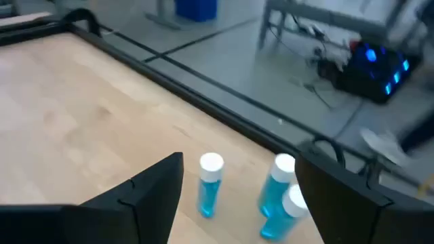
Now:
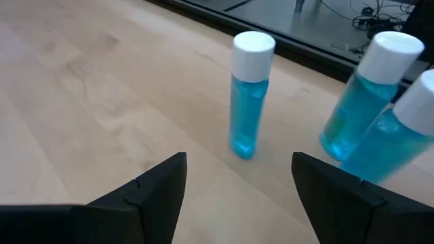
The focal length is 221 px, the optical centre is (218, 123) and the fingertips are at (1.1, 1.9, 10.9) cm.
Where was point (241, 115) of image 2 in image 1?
[205, 196]
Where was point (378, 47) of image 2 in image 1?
[276, 165]
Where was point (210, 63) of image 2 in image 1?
[184, 136]
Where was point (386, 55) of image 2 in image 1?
[279, 171]
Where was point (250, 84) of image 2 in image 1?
[210, 183]
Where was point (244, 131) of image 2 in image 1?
[206, 206]
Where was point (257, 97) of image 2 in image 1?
[214, 188]
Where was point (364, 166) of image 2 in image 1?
[275, 227]
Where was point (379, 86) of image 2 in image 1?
[280, 183]
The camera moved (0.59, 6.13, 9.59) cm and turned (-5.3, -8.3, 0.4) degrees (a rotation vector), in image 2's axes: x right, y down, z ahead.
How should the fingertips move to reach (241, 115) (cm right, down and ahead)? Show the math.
Same point in image 1: (205, 196)
Lens distortion: small
With the camera's turn undone = (205, 196) rotated by (5.3, 8.3, -0.4) degrees = (237, 174)
Shift in y = 174 - 115 = 59 px
Pixels from centre = 174 - 123 = 51 px
Depth = (focal length · move down - pixels from centre · move ahead) / shift = (221 · 6.13 - 51 · 9.59) / 59 = (1354.73 - 489.09) / 59 = 865.64 / 59 = 14.7 cm
Right of the camera = (x - centre x) · depth / focal length = (241 - 218) · 14.7 / 221 = 1.5 cm
Down from the camera = (y - centre y) · depth / focal length = (115 - 123) · 14.7 / 221 = -0.5 cm
Offset = (right, down, depth) - fingertips = (1.5, -0.5, 14.7) - (1.1, 1.9, 10.9) = (0.4, -2.4, 3.8) cm
Between the fingers? no
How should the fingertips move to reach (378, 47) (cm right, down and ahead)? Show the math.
Same point in image 1: (276, 165)
Lens distortion: small
With the camera's turn undone = (276, 165) rotated by (5.3, 8.3, -0.4) degrees = (311, 145)
Shift in y = 145 - 47 = 98 px
Pixels from centre = 145 - 123 = 22 px
Depth = (focal length · move down - pixels from centre · move ahead) / shift = (221 · 6.13 - 22 · 9.59) / 98 = (1354.73 - 210.98) / 98 = 1143.75 / 98 = 11.7 cm
Right of the camera ≈ 8.6 cm
Down from the camera ≈ -4.1 cm
Offset = (right, down, depth) - fingertips = (8.6, -4.1, 11.7) - (1.1, 1.9, 10.9) = (7.5, -6.0, 0.8) cm
Between the fingers? no
